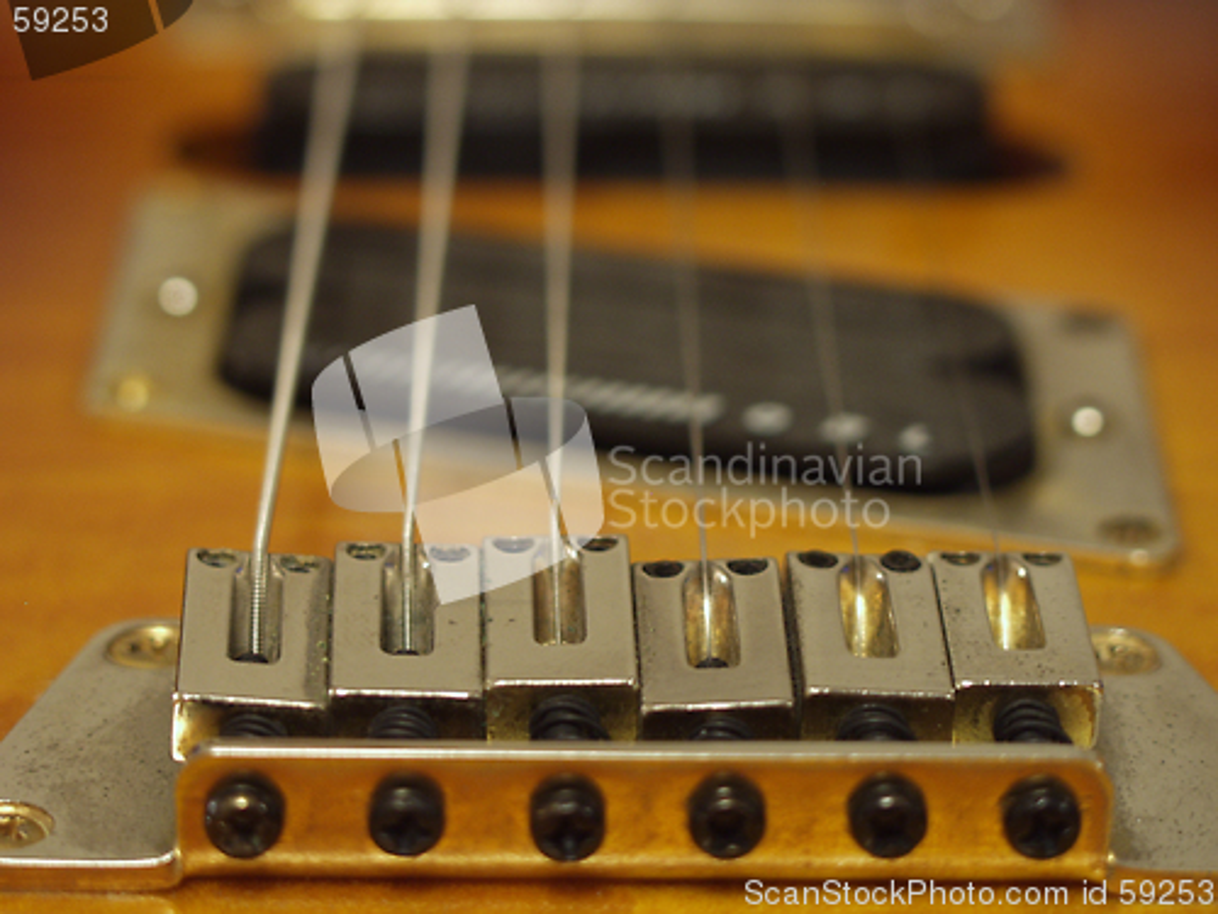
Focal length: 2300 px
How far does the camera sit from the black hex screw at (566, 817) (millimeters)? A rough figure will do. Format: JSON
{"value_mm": 137}
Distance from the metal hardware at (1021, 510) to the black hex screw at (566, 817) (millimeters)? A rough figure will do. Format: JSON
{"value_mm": 60}
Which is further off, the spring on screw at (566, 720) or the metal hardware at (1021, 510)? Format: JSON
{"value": "metal hardware"}
